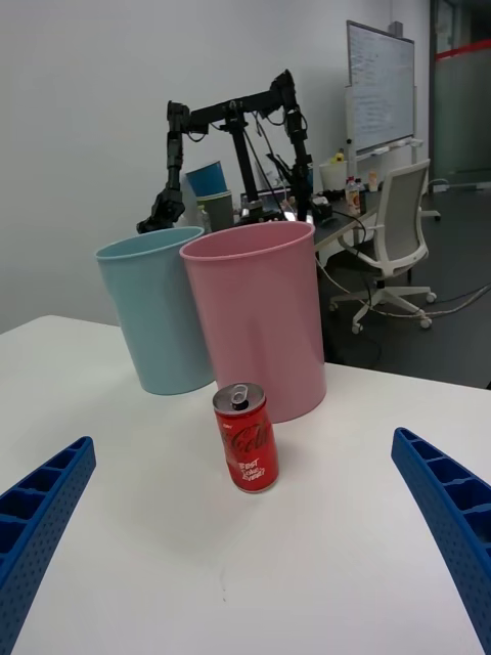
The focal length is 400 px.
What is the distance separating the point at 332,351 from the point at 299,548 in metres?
2.058

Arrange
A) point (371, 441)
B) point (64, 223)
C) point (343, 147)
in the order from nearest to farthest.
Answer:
point (371, 441) → point (64, 223) → point (343, 147)

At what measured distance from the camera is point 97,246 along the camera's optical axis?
1.800m

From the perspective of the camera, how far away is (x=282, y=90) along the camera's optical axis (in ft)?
3.268

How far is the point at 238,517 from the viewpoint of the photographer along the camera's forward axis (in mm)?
387

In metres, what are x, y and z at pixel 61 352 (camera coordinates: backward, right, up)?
(-0.840, -0.376, -0.046)

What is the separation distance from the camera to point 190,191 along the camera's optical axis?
2.169 metres

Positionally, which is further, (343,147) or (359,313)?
(343,147)

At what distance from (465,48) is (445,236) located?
10.991 feet

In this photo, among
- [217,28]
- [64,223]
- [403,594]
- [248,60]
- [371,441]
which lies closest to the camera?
[403,594]

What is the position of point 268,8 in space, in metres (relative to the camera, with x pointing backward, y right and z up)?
(-2.590, 0.178, 2.105)

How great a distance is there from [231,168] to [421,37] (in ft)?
14.928

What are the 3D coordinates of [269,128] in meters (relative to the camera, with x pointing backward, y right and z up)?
(-2.649, 0.187, 1.342)

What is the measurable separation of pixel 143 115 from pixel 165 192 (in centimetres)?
115.2

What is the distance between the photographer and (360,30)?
3.032m

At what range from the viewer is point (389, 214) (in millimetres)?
2211

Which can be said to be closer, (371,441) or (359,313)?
(371,441)

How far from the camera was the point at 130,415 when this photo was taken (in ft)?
1.913

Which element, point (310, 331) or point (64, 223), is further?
point (64, 223)

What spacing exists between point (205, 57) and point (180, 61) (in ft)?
0.684

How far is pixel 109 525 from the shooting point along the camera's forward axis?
0.404 m

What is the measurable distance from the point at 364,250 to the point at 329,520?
2.319m

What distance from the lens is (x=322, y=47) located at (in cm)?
317.9
